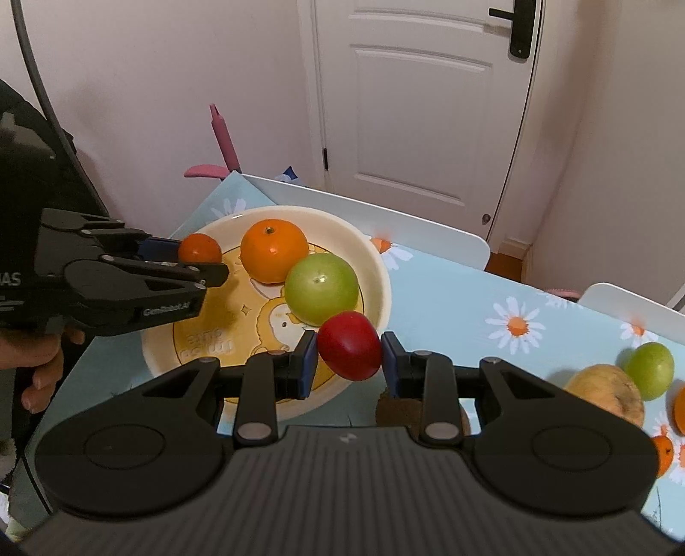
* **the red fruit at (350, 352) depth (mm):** 127
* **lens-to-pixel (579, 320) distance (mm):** 231
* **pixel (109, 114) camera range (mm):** 485
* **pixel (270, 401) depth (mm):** 70
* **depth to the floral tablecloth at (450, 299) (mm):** 258
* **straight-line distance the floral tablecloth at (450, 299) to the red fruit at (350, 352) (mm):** 157
